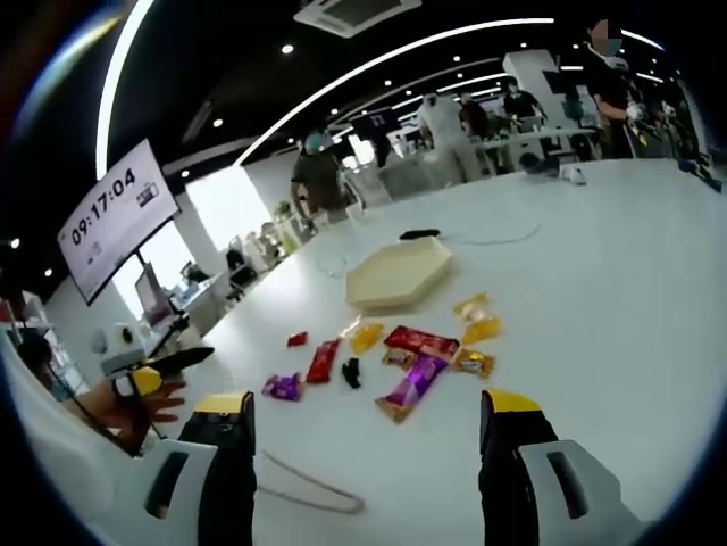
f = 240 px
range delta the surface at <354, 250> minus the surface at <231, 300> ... -1.6 metres
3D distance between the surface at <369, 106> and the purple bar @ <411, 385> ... 6.6 metres
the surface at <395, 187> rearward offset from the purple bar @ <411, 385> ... 1.6 metres
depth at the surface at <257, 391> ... 0.3 metres
